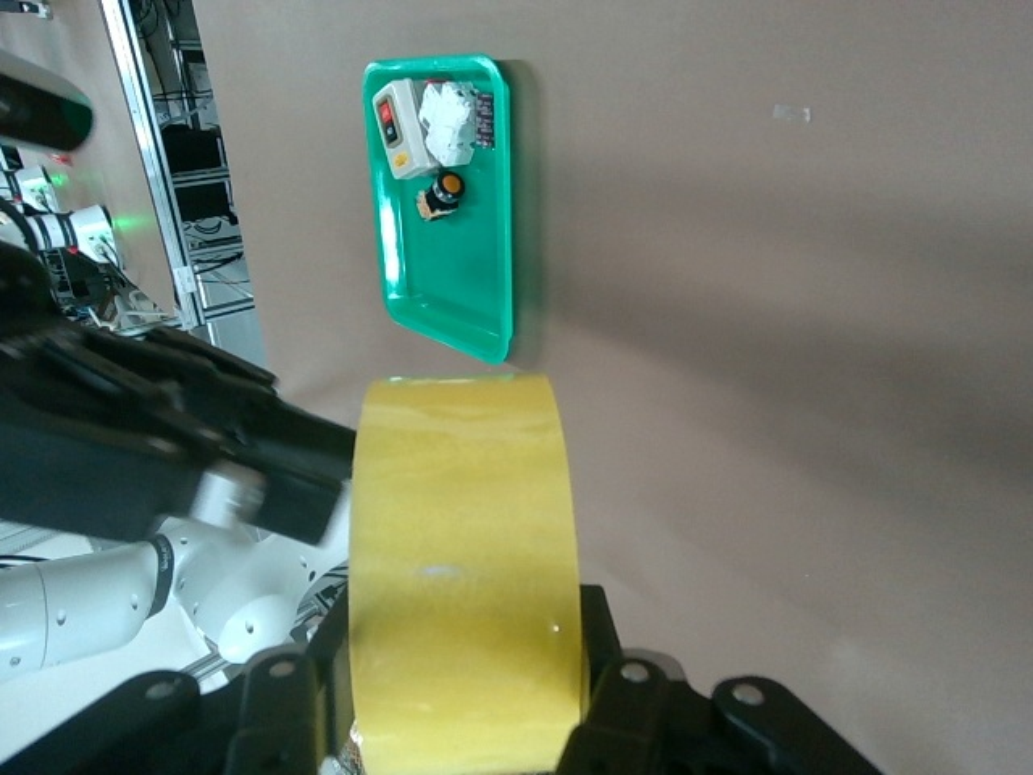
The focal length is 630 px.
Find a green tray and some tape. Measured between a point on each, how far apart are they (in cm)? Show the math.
Green tray: at (446, 270), depth ≈ 81.6 cm
Tape: at (468, 666), depth ≈ 12.8 cm
Difference in the image plane ≈ 23.0 cm
Depth difference = 81.6 - 12.8 = 68.8 cm
Straight-line distance = √(difference in the image plane² + depth difference²) = √(23.0² + 68.8²) = 72.5 cm
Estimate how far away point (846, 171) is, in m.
0.435
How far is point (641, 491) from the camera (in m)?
0.688
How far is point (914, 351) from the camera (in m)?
0.440
